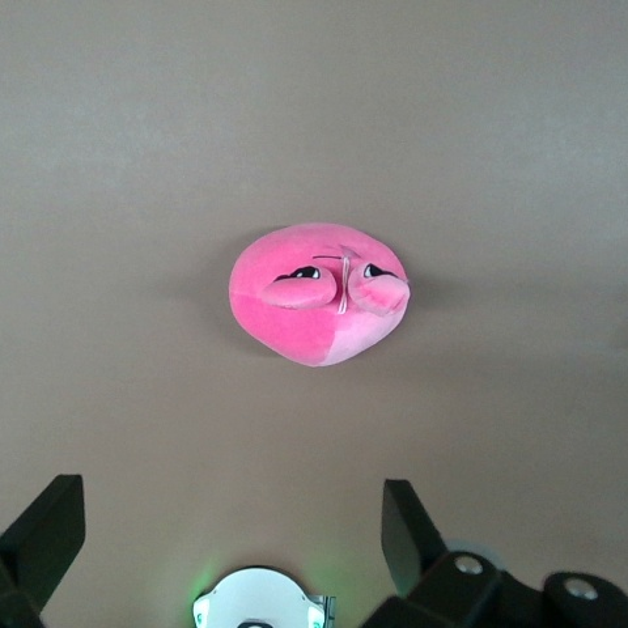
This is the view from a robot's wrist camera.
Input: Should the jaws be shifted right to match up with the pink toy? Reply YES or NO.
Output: YES
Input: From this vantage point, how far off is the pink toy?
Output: roughly 16.2 inches
